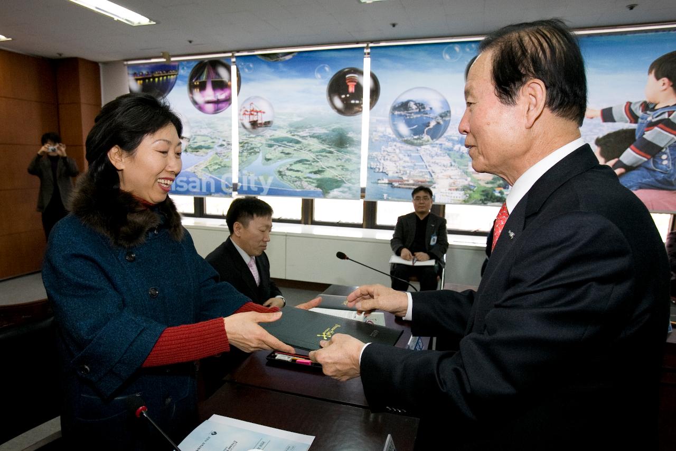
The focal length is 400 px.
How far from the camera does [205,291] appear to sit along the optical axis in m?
1.55

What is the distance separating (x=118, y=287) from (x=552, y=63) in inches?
49.6

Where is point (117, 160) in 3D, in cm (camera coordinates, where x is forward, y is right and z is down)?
(127, -70, -21)

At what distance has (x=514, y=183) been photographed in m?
1.04

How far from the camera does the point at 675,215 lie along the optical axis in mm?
4484

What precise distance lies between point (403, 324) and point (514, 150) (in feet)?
4.35

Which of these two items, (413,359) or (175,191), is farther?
(175,191)

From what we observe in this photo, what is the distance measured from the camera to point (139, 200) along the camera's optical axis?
1310 millimetres

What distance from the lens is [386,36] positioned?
4645mm

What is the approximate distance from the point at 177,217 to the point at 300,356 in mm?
716

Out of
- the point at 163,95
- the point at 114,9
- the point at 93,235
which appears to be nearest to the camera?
the point at 93,235

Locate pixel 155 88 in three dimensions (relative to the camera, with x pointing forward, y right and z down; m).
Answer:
(5.87, -2.67, -2.01)

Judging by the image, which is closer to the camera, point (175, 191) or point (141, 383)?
point (141, 383)

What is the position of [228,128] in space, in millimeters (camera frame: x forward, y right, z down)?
(5574, -1516, -1344)

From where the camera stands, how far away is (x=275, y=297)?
2.57m

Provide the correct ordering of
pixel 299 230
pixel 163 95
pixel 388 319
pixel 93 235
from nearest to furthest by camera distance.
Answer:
pixel 93 235 → pixel 163 95 → pixel 388 319 → pixel 299 230

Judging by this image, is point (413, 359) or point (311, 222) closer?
point (413, 359)

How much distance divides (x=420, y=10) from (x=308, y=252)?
3.00 metres

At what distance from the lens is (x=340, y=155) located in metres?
5.13

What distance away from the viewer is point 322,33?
4.54 meters

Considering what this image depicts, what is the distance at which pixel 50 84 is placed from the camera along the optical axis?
5777mm

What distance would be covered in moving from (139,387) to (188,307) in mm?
270

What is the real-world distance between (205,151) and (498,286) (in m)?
5.44
